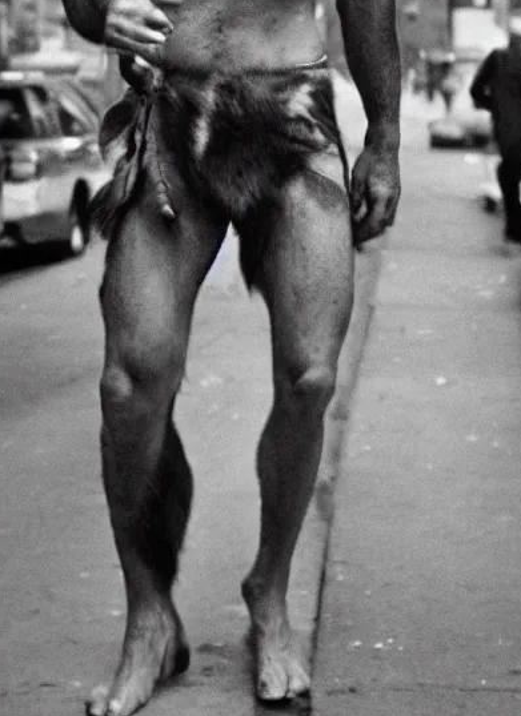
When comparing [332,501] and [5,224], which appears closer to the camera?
[332,501]

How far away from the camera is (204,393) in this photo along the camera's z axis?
832 centimetres

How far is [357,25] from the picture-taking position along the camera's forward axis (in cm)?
419

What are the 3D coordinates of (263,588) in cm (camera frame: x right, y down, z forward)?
(1, 57, 422)

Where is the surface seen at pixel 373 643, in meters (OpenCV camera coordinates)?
(0.30, 0.77, 4.57)

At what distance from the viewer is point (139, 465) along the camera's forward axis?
13.2 ft

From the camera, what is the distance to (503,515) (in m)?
5.96

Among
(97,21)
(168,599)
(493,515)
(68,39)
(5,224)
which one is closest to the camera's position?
(97,21)

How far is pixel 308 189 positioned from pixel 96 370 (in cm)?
524

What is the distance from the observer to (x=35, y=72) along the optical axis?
31037 mm

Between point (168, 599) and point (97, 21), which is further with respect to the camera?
point (168, 599)

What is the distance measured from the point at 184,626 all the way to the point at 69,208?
35.2 feet

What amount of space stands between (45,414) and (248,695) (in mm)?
3881

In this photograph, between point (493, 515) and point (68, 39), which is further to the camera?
point (68, 39)

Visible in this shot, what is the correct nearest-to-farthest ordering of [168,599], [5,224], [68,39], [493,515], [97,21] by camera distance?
[97,21] < [168,599] < [493,515] < [5,224] < [68,39]

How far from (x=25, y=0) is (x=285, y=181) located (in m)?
29.9

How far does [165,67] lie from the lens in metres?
3.98

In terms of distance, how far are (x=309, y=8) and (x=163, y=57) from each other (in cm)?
37

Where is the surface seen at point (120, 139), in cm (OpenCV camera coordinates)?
(-33, -52, 406)

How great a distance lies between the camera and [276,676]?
4.08m

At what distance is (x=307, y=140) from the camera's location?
4.01 meters

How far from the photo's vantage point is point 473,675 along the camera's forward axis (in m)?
4.33

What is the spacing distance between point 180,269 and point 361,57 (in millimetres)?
741
